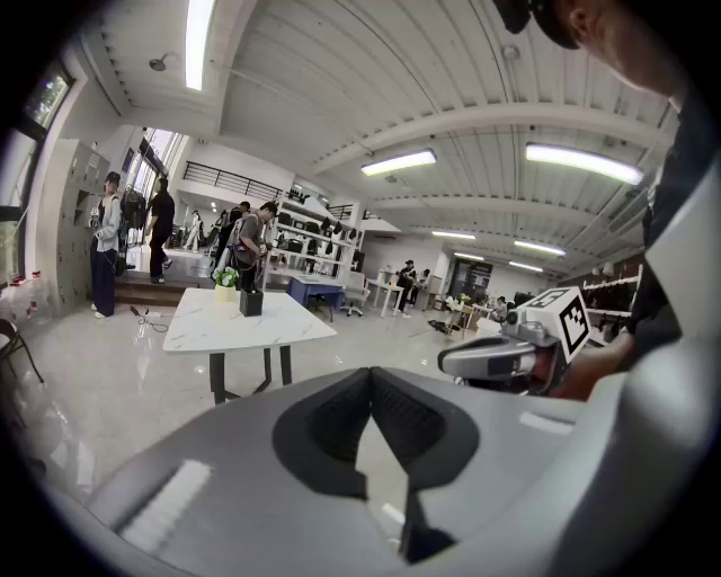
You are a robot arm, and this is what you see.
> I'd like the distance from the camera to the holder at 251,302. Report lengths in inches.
approx. 28.1 inches
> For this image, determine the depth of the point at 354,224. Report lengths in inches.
approx. 168.8 inches
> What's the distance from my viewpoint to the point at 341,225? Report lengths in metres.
approx. 3.352 metres
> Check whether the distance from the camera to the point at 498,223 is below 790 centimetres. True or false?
true
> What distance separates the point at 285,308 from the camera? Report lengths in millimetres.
approx. 979 millimetres
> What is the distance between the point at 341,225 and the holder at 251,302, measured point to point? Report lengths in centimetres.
approx. 295.1 centimetres
